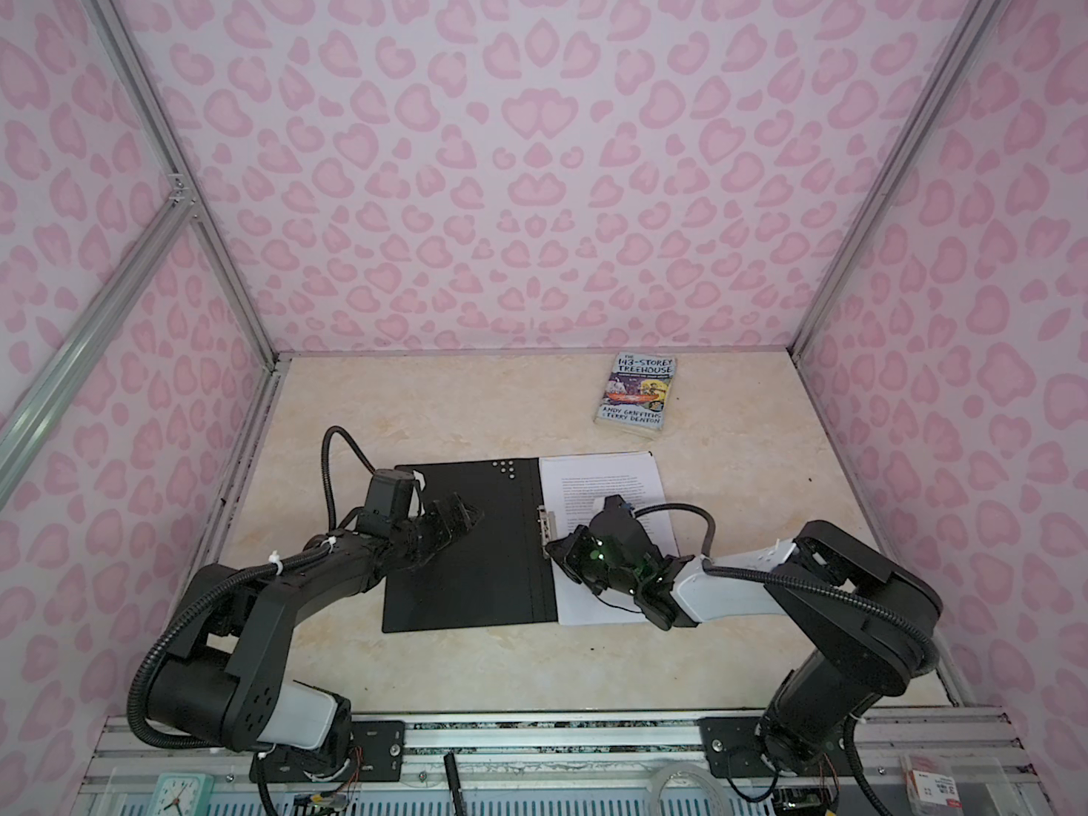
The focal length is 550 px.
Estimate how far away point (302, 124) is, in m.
0.894
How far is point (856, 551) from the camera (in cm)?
50.8
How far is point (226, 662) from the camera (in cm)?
44.2
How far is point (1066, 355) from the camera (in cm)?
68.2
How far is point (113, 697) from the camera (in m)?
0.791
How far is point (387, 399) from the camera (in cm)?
116.6
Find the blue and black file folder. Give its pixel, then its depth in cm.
(481, 577), 90.6 cm
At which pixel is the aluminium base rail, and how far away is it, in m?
(880, 763), 0.736 m
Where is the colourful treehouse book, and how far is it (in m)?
(637, 398), 1.121 m
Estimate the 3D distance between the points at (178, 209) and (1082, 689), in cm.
142.7
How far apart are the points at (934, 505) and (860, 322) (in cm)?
36.6
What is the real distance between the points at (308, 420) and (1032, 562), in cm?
117.7
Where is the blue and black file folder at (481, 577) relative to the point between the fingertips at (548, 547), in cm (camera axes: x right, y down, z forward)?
-11.1, 4.7, -1.1
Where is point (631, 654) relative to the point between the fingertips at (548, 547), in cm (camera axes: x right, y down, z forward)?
11.7, 13.8, -8.4
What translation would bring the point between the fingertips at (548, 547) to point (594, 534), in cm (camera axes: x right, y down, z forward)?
4.4, -6.7, -19.0
